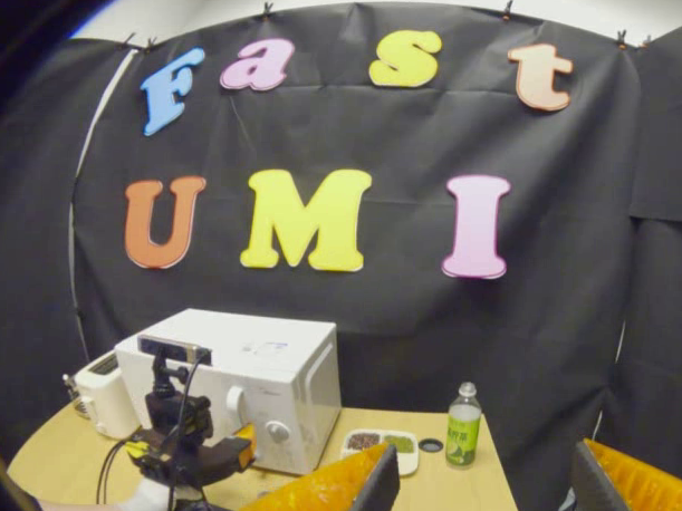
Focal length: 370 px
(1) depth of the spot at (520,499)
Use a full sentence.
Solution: The spot at (520,499) sits 85.0 cm from the camera.
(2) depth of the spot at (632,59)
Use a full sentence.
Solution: The spot at (632,59) sits 66.9 cm from the camera.
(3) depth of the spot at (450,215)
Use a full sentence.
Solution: The spot at (450,215) sits 87.9 cm from the camera.
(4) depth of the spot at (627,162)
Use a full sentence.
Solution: The spot at (627,162) sits 69.2 cm from the camera.
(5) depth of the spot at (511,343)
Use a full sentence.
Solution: The spot at (511,343) sits 82.6 cm from the camera.
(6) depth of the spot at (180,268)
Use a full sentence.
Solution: The spot at (180,268) sits 104.0 cm from the camera.
